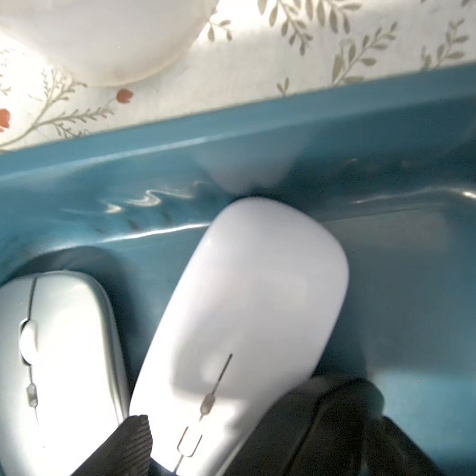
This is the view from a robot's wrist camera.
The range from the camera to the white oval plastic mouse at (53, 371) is 0.11 metres.
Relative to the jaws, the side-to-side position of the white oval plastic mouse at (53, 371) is 0.08 metres left.
